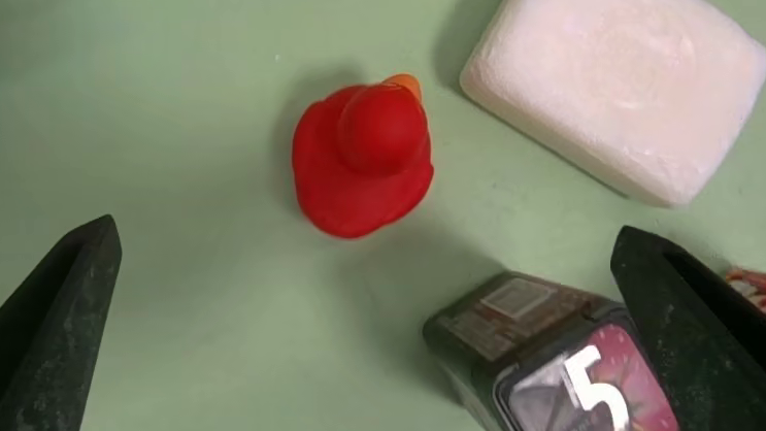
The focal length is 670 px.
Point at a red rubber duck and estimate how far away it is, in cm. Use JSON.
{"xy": [361, 150], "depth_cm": 19.3}
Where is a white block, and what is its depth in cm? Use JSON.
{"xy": [613, 67], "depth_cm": 20.6}
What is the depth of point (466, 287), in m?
0.237
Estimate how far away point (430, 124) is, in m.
0.231
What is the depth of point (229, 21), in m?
0.224
